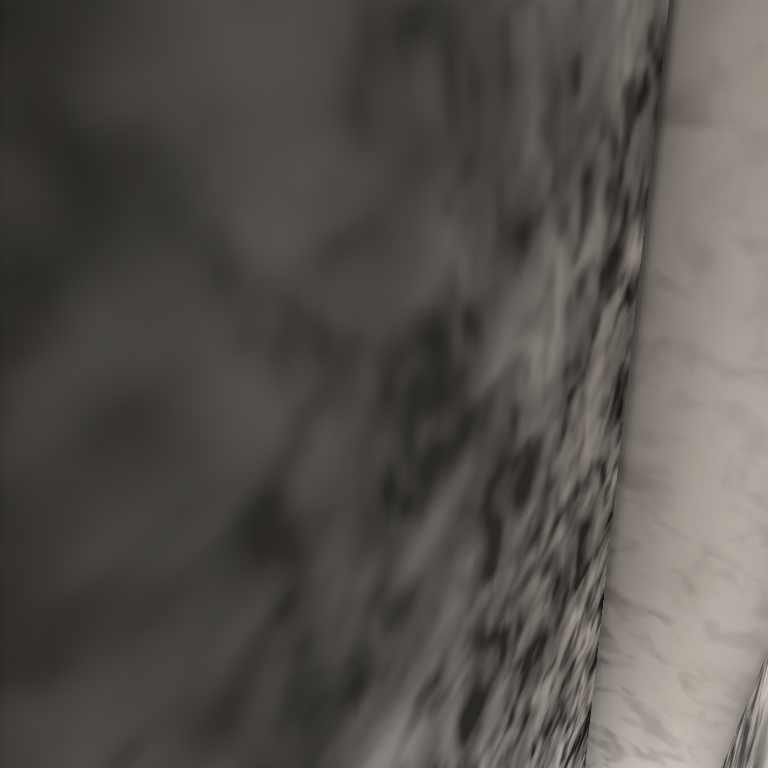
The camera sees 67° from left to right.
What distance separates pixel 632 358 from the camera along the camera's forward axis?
34.0cm

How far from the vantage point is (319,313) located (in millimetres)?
112

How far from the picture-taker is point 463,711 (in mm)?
243

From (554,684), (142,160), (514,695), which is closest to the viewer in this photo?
(142,160)

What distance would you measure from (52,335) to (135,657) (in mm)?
56

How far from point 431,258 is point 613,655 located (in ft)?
1.59

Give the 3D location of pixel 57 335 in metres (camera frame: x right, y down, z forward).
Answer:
(-0.041, -0.006, 0.073)

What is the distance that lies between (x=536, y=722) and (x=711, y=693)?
0.18 meters

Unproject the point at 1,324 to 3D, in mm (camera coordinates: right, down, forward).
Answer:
(-45, -7, 68)

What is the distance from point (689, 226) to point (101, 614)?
297mm

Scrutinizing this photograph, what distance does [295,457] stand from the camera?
0.12m

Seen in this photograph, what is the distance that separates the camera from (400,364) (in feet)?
0.46

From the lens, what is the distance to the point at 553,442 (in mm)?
257

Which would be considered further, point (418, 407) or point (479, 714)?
point (479, 714)

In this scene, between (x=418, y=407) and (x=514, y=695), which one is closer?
(x=418, y=407)

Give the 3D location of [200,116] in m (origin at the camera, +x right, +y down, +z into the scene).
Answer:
(-0.026, -0.038, 0.082)

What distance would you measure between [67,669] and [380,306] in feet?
0.28

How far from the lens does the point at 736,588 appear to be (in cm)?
38.6

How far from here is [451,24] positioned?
124 millimetres

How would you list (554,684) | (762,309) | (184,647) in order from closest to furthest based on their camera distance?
(184,647) < (762,309) < (554,684)

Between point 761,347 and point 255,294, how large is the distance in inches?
11.42

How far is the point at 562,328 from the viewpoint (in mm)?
230

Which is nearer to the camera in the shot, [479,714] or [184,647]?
[184,647]
